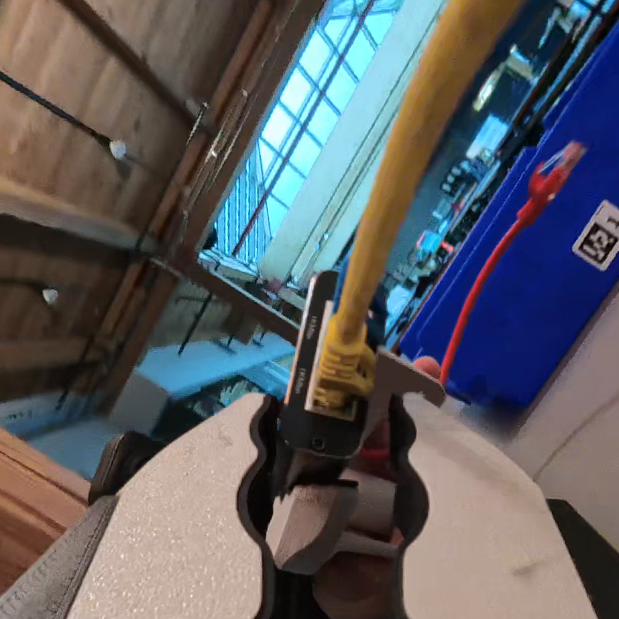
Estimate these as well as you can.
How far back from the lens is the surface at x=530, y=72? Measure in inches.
214.7
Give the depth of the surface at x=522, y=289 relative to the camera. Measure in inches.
15.9
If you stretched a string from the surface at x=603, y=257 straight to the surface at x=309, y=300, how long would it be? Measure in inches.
13.1
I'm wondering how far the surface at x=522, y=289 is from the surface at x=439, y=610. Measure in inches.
14.6
